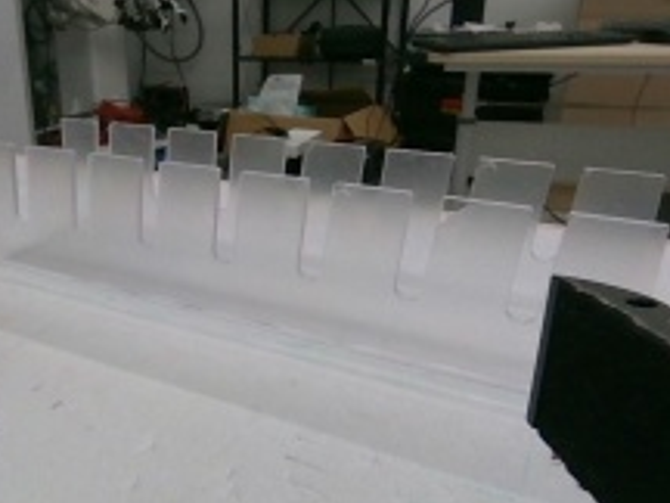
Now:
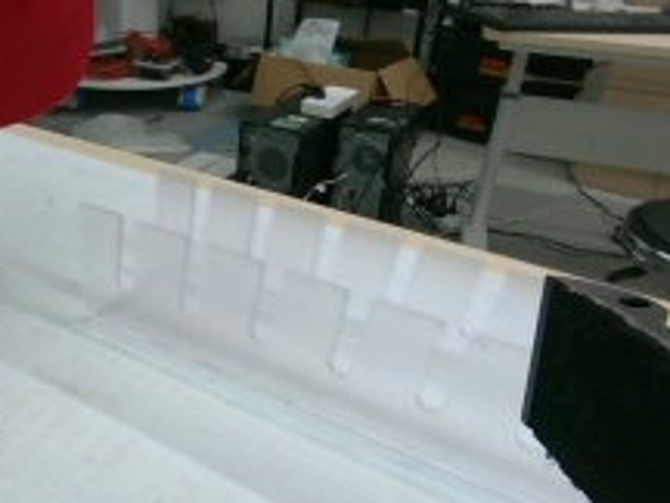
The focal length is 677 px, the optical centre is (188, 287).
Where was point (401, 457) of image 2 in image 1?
[301, 341]
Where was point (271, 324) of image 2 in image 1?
[162, 225]
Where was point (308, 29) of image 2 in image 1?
[273, 85]
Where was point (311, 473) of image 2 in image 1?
[206, 359]
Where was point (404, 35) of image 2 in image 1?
[366, 85]
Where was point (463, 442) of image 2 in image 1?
[355, 308]
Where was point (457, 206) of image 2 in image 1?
hidden
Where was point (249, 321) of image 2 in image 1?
[143, 227]
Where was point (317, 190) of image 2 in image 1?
hidden
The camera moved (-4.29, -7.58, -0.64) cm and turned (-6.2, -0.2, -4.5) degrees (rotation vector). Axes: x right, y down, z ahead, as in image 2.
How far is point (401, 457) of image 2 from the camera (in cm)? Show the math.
Same point in image 1: (301, 341)
Lens distortion: small
With the camera's turn undone = (301, 341) rotated by (6.2, 0.2, 4.5) degrees = (301, 276)
Parallax in y = 276 - 457 = -181 px
Pixels from centre = 276 - 287 = -11 px
Depth = (focal length × move down - pixels from centre × move ahead) / parallax = (677 × (-7.58) - (-11) × (-0.64)) / (-181) = (-5131.66 - 7.04) / (-181) = -5138.7 / (-181) = 28.4 cm
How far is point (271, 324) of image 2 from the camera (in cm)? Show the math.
Same point in image 1: (162, 225)
Lens distortion: small
With the camera's turn undone = (162, 225) rotated by (6.2, 0.2, 4.5) degrees = (172, 148)
Parallax in y = 148 - 324 = -176 px
Pixels from centre = 148 - 287 = -139 px
Depth = (focal length × move down - pixels from centre × move ahead) / parallax = (677 × (-7.58) - (-139) × (-0.64)) / (-176) = (-5131.66 - 88.96) / (-176) = -5220.62 / (-176) = 29.7 cm
